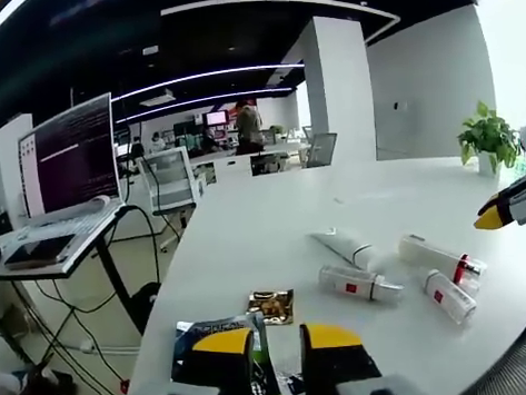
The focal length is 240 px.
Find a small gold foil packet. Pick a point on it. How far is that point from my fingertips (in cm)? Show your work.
Where the fingertips would meet: at (270, 308), depth ≈ 12.4 cm
Small gold foil packet: at (275, 306), depth ≈ 30.5 cm
Forward = object depth - fingertip depth = 30.5 - 12.4 = 18.1 cm
Right of the fingertips ≈ 0.2 cm
Down from the fingertips ≈ 7.0 cm
Distance = √(forward² + right² + down²) = √(18.1² + 0.2² + 7.0²) = 19.4 cm
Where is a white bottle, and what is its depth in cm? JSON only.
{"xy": [341, 279], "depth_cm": 30.7}
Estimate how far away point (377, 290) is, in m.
0.278
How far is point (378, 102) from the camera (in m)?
3.523
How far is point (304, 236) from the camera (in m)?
0.496
